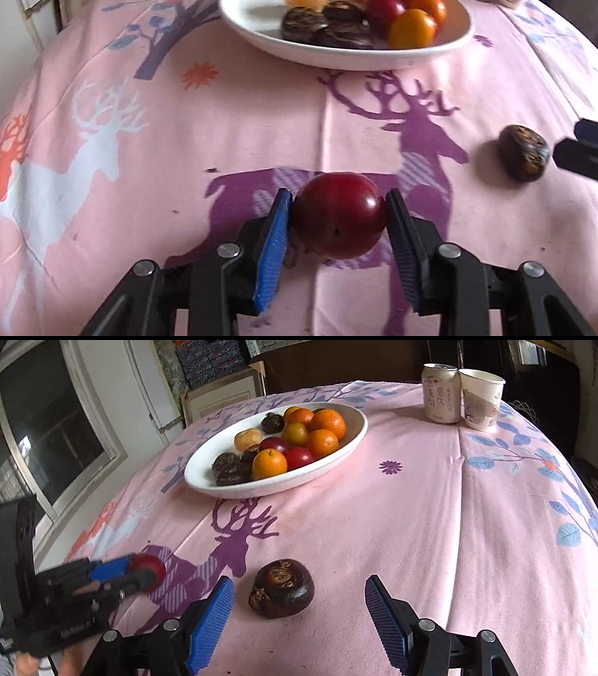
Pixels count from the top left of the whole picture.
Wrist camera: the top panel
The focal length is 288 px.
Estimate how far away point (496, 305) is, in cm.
6.3
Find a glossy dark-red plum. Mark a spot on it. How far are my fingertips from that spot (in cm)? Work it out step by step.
Where the fingertips would meet: at (336, 200), depth ≈ 13.1 cm
Glossy dark-red plum: at (339, 220), depth ≈ 9.7 cm
Forward = object depth - fingertip depth = 9.7 - 13.1 = -3.4 cm
Right of the fingertips ≈ 0.1 cm
Down from the fingertips ≈ -0.1 cm
Total distance = √(forward² + right² + down²) = √((-3.4)² + 0.1² + (-0.1)²) = 3.4 cm
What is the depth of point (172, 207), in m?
0.141
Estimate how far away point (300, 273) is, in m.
0.125
